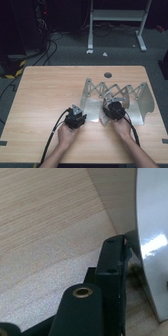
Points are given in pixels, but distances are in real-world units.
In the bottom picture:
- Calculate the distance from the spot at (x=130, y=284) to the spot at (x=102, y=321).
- 0.048 metres
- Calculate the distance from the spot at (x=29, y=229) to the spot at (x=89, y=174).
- 0.051 metres
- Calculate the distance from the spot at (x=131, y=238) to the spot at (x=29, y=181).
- 0.083 metres
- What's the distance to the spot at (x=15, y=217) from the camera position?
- 0.136 metres
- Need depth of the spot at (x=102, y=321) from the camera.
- 0.063 metres
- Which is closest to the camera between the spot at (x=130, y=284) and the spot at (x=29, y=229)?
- The spot at (x=130, y=284)
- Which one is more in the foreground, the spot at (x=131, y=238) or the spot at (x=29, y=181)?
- The spot at (x=131, y=238)
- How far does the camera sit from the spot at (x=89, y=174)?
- 0.146 metres
